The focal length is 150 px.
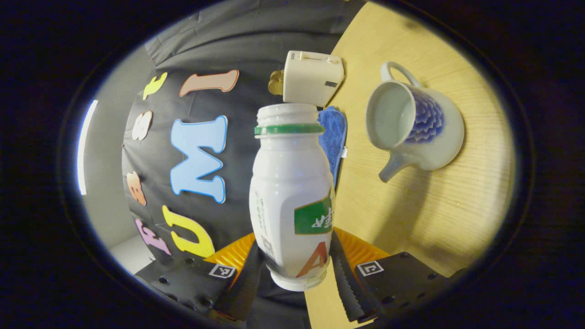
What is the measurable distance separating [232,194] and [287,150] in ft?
1.84

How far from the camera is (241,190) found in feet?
1.83

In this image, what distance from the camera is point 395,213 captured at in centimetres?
15.6

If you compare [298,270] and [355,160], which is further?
[355,160]

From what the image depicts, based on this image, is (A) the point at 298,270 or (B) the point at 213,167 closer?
(A) the point at 298,270

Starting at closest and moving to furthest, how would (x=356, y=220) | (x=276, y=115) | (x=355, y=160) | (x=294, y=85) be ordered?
(x=276, y=115), (x=356, y=220), (x=355, y=160), (x=294, y=85)

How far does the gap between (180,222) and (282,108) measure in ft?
2.89

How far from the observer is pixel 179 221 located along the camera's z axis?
0.56 m

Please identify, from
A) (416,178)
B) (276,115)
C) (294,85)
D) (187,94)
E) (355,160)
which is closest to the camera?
(276,115)

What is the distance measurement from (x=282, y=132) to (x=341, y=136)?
303 millimetres

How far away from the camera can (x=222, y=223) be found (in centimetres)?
57.5

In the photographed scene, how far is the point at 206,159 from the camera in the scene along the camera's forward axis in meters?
0.53

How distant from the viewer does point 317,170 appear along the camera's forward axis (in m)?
0.08

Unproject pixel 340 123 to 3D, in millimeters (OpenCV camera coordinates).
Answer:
(115, -124, 335)

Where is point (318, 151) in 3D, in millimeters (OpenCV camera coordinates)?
(14, -11, 85)

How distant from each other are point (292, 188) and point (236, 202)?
0.56 m

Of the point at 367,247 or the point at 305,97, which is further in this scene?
the point at 305,97

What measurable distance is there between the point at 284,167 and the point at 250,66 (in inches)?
28.38

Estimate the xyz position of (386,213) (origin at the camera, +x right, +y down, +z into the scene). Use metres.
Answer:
(0.136, 0.077, 0.174)

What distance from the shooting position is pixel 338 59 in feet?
1.02

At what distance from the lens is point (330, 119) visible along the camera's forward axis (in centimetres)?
37.5

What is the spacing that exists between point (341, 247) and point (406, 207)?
11.2 cm

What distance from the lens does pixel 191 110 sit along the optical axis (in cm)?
51.5
